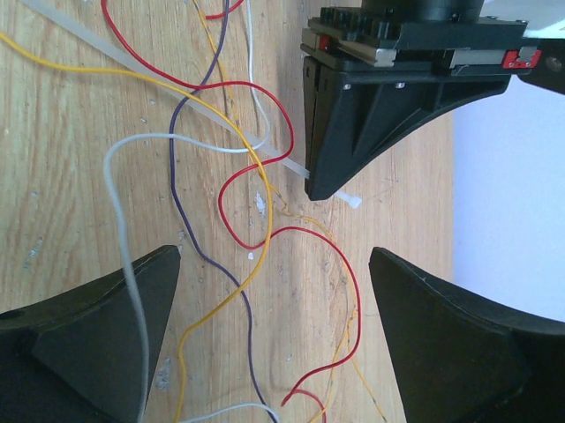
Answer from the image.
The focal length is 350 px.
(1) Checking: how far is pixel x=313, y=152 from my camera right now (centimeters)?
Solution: 19.9
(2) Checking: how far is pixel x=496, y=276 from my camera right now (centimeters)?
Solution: 58.6
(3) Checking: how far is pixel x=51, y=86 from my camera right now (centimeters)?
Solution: 14.3
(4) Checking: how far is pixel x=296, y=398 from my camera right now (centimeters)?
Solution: 27.2
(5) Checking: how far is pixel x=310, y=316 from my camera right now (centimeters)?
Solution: 28.4
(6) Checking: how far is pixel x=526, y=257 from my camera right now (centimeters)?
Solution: 55.6
